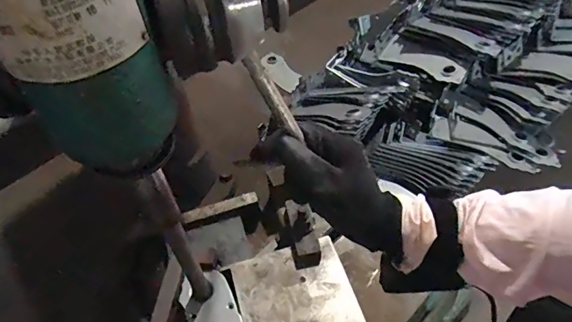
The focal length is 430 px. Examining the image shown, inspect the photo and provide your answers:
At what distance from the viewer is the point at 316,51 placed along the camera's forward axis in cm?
102.8

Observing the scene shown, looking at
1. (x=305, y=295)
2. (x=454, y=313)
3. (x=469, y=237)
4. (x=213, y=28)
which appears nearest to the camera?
(x=213, y=28)

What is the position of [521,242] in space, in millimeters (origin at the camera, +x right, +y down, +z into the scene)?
(177, 61, 322)

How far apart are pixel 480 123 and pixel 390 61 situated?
200 mm

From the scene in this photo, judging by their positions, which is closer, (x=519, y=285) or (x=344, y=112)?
(x=519, y=285)

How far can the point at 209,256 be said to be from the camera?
514 millimetres

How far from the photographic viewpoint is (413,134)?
30.43 inches

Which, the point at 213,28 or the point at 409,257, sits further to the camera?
the point at 409,257

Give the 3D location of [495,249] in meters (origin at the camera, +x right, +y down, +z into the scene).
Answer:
(0.161, 0.068, 0.330)

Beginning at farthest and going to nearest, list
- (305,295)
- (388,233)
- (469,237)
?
(305,295) > (388,233) > (469,237)

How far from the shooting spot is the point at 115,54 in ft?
0.73

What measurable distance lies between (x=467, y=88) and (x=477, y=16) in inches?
5.61

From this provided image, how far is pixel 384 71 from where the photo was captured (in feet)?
2.68

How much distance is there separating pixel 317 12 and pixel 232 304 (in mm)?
764

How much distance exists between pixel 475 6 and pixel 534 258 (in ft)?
2.14

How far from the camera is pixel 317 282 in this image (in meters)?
0.50

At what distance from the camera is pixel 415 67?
79.7 cm

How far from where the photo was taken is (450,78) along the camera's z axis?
0.75 meters

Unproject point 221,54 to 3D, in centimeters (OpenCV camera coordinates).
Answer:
(-4.2, -6.9, 27.7)

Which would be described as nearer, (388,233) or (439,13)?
(388,233)

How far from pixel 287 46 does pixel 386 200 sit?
0.75 m

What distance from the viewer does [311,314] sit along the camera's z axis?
1.554 feet
